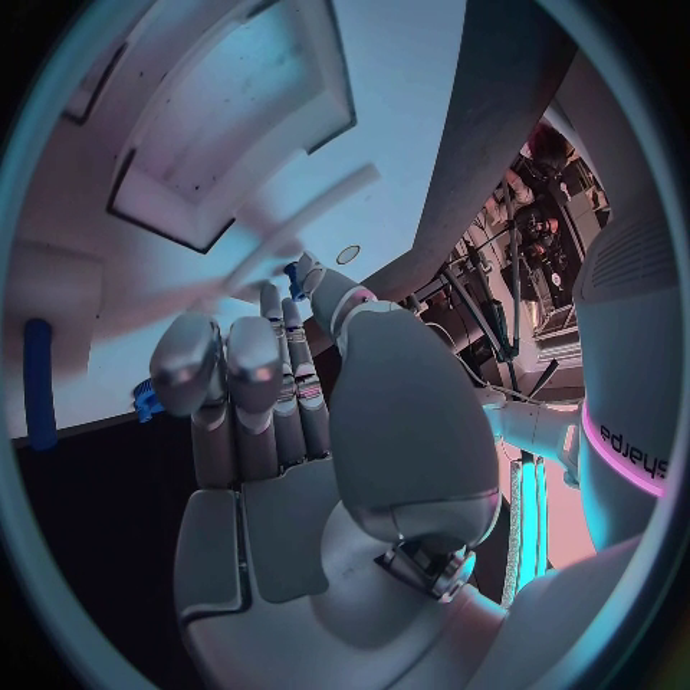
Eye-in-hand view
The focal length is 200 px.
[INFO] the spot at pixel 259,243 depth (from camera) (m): 0.099
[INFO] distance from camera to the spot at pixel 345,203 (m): 0.105
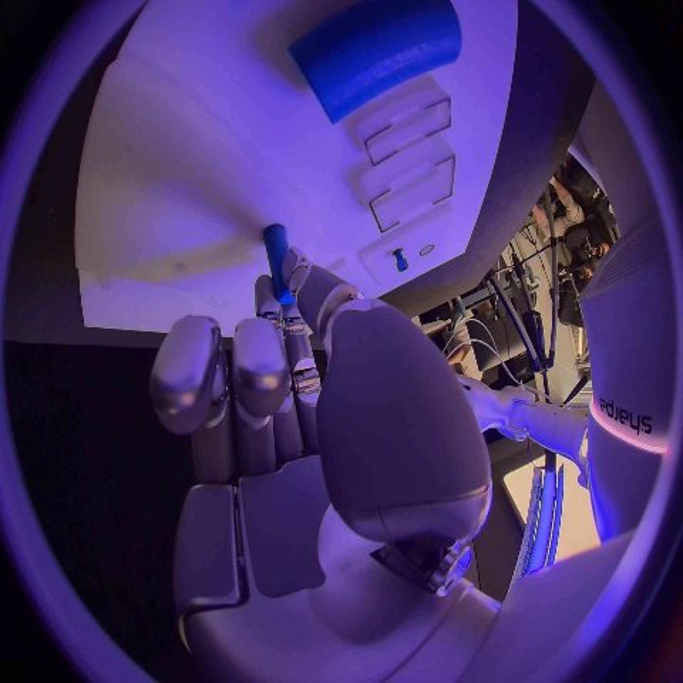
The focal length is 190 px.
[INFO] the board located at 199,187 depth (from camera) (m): 0.081
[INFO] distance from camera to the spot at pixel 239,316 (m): 0.237
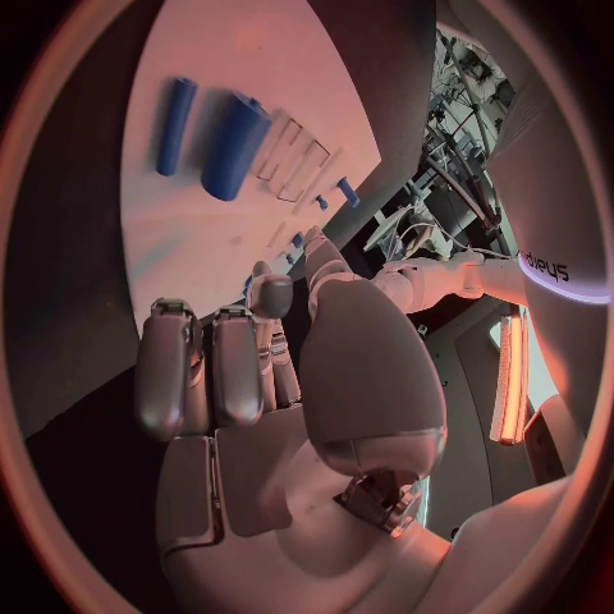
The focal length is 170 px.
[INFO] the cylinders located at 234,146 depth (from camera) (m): 0.091
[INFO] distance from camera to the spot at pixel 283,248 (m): 0.347
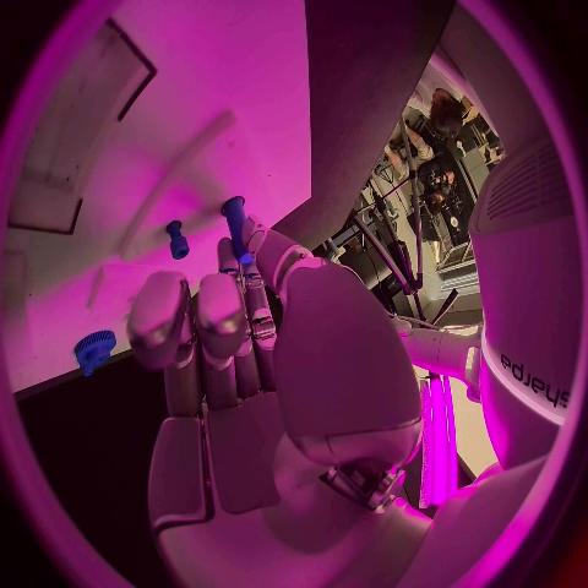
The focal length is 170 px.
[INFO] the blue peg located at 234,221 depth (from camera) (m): 0.116
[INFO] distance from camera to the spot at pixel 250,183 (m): 0.124
